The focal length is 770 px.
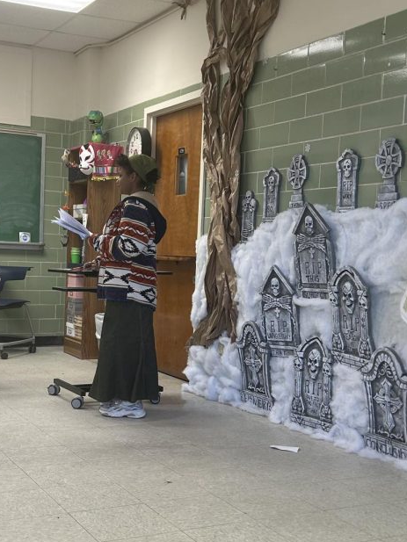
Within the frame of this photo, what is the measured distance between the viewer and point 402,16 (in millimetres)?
3672

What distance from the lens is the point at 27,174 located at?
6992 millimetres

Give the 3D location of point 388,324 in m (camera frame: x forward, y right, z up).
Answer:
(3.61, 0.85, -0.25)

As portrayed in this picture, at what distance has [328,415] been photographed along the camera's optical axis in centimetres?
394

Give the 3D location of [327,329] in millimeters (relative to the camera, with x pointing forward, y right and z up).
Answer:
(4016, 635, -304)

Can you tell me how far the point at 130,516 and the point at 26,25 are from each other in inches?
189

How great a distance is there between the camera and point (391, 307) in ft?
11.8

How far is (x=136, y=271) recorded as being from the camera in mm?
4085

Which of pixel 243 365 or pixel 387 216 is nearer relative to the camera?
pixel 387 216

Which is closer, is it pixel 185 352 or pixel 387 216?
pixel 387 216

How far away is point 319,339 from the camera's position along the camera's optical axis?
4.03m

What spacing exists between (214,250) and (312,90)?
119cm

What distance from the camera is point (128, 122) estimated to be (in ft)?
20.6

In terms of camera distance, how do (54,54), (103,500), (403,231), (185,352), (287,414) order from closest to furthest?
(103,500) < (403,231) < (287,414) < (185,352) < (54,54)

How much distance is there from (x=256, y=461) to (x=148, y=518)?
0.92 m

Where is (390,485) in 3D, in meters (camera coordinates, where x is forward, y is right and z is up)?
(3.11, 0.74, -0.86)

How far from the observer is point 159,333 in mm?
5880

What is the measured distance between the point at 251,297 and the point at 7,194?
325cm

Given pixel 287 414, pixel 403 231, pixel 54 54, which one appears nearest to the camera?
pixel 403 231

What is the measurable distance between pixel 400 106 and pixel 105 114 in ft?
11.9

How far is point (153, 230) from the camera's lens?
13.5 ft

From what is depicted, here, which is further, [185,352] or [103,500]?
[185,352]

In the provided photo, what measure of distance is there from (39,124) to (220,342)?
3.26 metres
